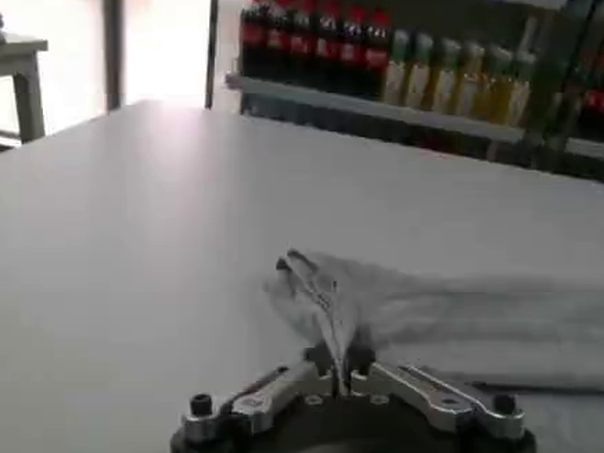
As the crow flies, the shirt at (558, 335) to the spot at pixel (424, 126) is 134.9 centimeters.
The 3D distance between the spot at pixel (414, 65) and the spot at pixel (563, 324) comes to 116.7 centimeters.
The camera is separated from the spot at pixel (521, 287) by 31.4 centimeters.
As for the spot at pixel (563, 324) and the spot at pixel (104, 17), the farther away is the spot at pixel (104, 17).
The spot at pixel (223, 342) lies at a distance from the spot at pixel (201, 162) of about 27.3 centimeters.
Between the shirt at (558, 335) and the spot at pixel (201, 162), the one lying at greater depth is the spot at pixel (201, 162).
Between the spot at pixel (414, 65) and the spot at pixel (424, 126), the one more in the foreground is the spot at pixel (414, 65).
